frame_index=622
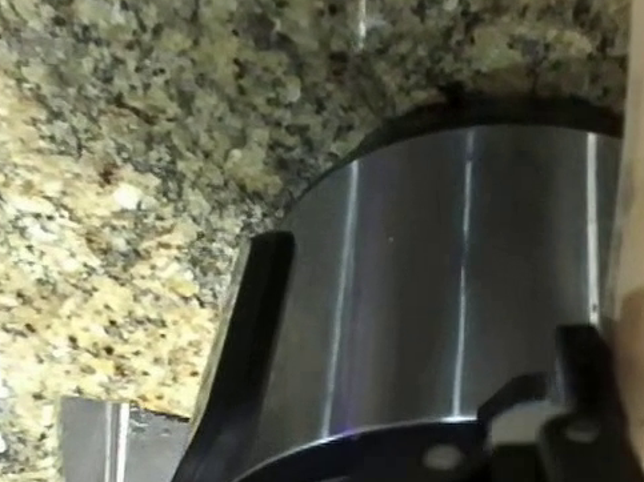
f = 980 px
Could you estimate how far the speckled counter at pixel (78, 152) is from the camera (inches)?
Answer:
18.7 in.
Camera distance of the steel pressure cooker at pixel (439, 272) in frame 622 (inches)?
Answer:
12.9 in.
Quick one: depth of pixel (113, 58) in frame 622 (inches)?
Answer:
17.0 in.
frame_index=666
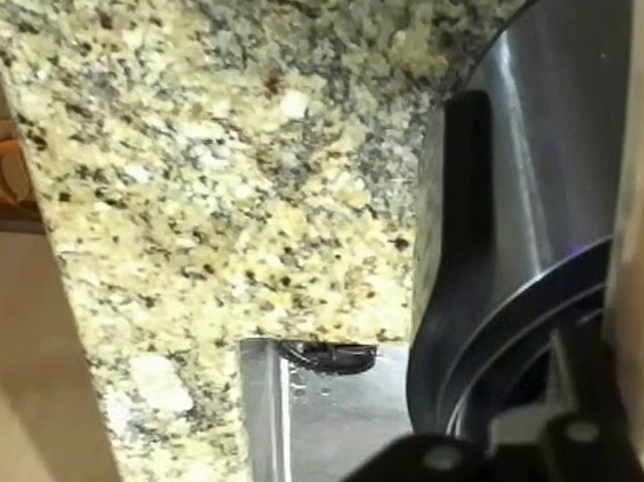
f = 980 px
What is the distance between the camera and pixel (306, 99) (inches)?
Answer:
18.4 in.
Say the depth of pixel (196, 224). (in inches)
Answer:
21.2 in.
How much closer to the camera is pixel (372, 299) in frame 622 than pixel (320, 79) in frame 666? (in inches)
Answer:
5.0 in.
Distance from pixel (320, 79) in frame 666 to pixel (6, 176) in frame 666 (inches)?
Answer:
53.9 in.
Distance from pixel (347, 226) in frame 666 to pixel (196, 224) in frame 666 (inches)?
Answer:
3.1 in.
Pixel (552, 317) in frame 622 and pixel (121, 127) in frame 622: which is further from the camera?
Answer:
Pixel (121, 127) in frame 622.
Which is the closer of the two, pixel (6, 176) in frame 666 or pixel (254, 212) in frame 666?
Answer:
Pixel (254, 212) in frame 666.
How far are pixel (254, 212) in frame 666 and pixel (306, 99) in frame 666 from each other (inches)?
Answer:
3.2 in.
